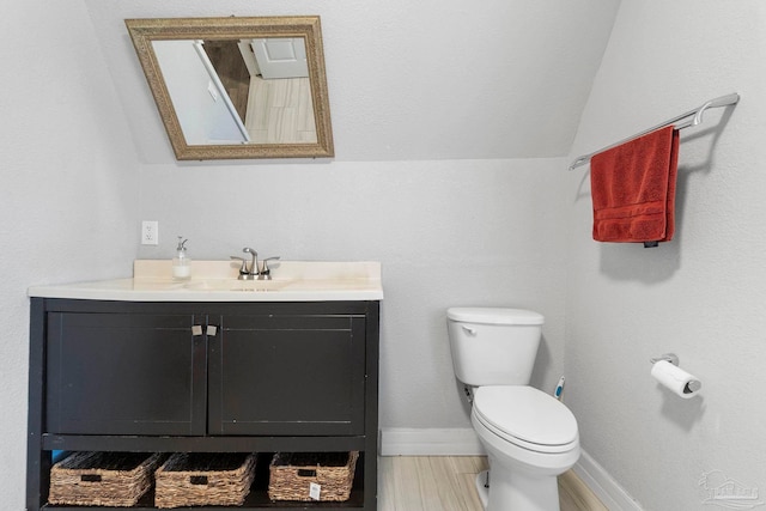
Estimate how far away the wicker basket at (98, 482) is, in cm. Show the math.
Endpoints: (49, 478), (153, 481)
True span ≈ 35.2 cm
Span in the image = √((153 - 49)² + (481 - 478)²) = 104 px
Focal length ≈ 370 px
Distance from the camera = focal length × true span / span in the image = 370 × 35.2 / 104 = 125.2 cm
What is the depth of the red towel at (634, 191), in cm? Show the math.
Endpoints: (653, 131), (653, 244)
True span ≈ 35.1 cm
Span in the image = 244 - 131 = 113 px
Distance from the camera = focal length × true span / span in the image = 370 × 35.1 / 113 = 114.9 cm
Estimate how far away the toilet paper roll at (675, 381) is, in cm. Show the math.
Endpoints: (652, 364), (698, 393)
True span ≈ 14.8 cm
Span in the image = √((698 - 652)² + (393 - 364)²) = 54 px
Distance from the camera = focal length × true span / span in the image = 370 × 14.8 / 54 = 101.4 cm
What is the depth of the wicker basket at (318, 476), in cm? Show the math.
Endpoints: (269, 476), (354, 476)
True span ≈ 30.1 cm
Span in the image = 354 - 269 = 85 px
Distance from the camera = focal length × true span / span in the image = 370 × 30.1 / 85 = 131.0 cm
